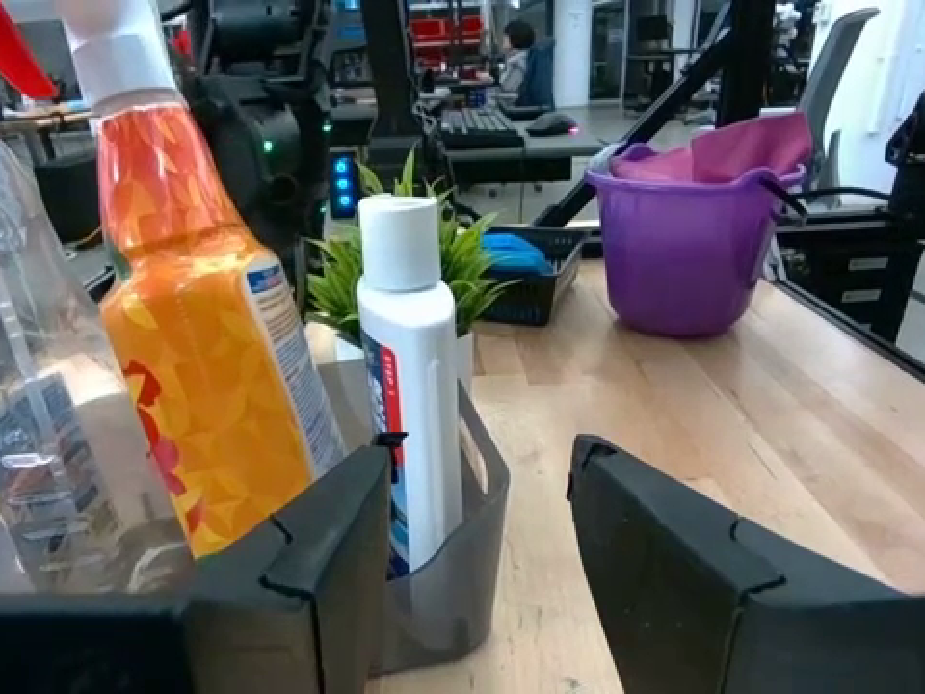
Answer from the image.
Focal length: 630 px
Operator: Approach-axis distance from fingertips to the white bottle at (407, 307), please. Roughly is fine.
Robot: Approximately 10 cm.
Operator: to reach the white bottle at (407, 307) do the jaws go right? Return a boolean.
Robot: False
